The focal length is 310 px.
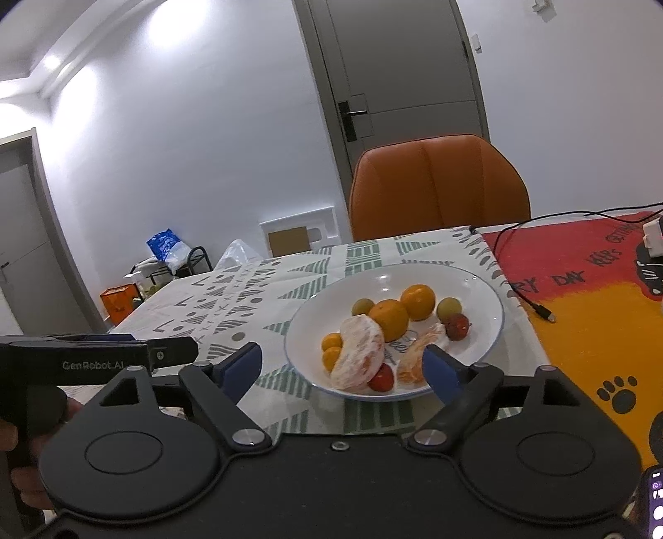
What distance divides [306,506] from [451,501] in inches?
0.93

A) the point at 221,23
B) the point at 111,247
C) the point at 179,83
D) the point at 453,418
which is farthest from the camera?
the point at 111,247

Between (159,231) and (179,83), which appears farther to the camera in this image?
(159,231)

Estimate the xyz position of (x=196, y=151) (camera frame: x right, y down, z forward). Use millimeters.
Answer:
(-910, -768, 1694)

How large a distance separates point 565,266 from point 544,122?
2.996 feet

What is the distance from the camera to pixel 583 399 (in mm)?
62

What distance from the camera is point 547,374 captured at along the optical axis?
0.08 meters

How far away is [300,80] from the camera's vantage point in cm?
146.9

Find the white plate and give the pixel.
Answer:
[475, 348]

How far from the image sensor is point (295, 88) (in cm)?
149.4

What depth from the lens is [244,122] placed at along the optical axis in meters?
1.60

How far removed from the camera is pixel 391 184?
759 mm

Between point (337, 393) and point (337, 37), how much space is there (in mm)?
1783

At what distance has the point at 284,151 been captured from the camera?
1659 mm

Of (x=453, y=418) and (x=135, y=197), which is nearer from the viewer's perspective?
(x=453, y=418)

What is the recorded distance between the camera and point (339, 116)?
1546 millimetres

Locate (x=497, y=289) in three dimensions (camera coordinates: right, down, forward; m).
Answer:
(0.173, 0.017, 0.310)

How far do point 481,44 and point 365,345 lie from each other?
5.422 feet
